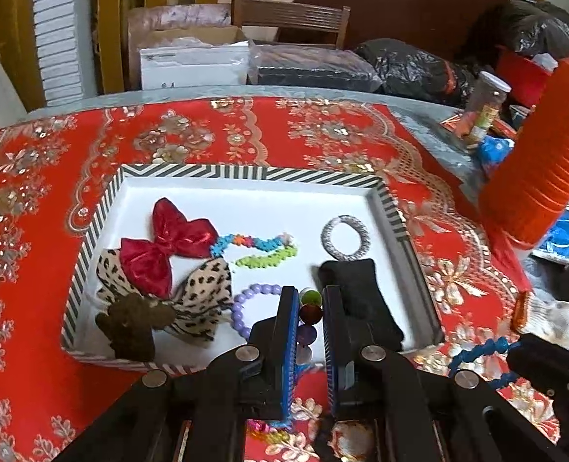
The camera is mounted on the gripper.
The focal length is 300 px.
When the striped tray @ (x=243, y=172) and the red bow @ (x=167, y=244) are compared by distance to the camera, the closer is the red bow.
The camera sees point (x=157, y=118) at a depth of 46.5 cm.
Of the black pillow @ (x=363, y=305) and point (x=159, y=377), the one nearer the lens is point (x=159, y=377).
